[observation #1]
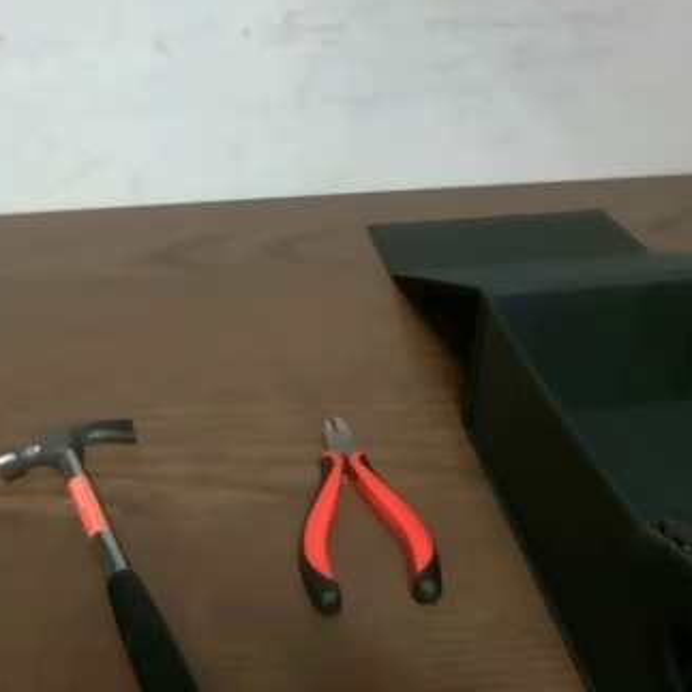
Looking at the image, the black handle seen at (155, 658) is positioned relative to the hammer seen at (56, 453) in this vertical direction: down.
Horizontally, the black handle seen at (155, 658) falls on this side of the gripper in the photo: left
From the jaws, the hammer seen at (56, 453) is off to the left as seen in the photo.
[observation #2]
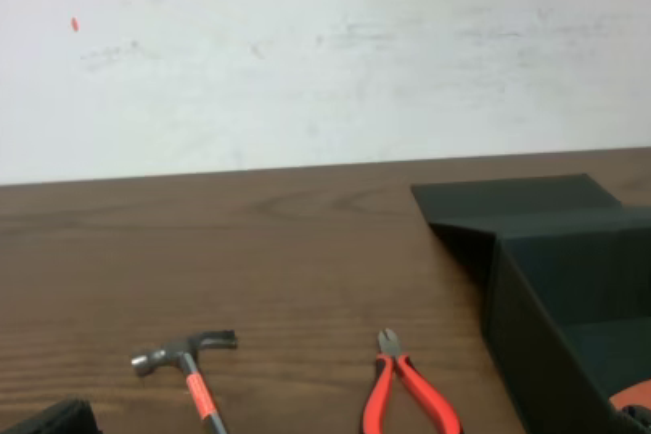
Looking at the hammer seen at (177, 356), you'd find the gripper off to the right in this shot.
